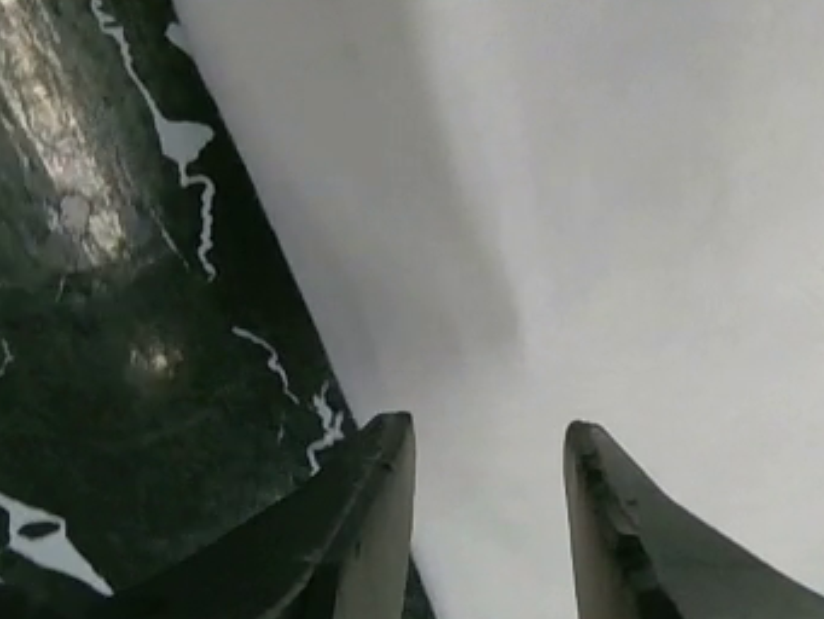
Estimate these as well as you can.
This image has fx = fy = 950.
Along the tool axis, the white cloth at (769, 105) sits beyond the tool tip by 0.048 metres.
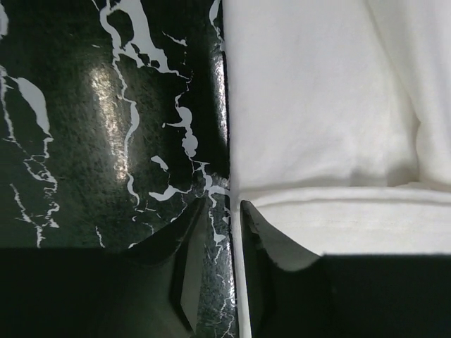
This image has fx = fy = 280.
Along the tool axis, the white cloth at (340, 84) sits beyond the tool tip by 0.048 metres.
